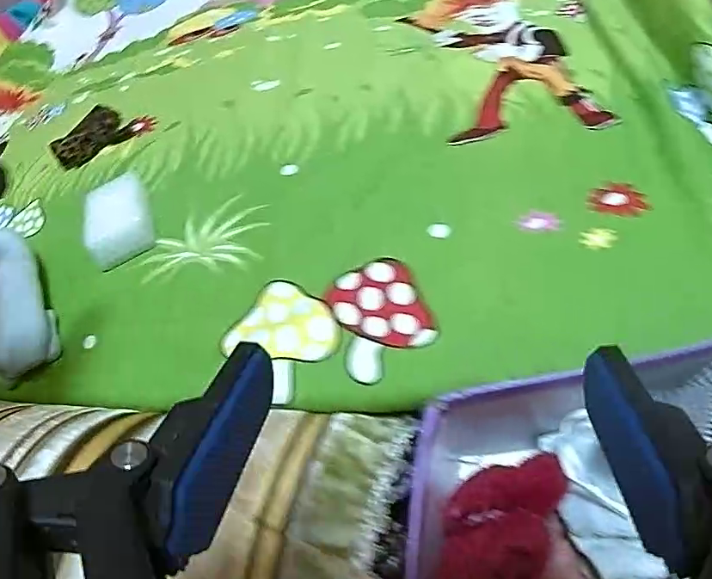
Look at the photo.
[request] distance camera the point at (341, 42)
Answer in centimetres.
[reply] 45.2 cm
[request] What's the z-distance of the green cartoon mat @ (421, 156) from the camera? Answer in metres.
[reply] 0.336 m
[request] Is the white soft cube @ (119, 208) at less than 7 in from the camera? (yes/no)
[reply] no
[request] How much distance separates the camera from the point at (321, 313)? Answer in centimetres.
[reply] 28.1 cm
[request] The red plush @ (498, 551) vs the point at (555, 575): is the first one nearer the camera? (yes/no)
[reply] yes
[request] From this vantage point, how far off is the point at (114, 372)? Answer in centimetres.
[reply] 29.0 cm
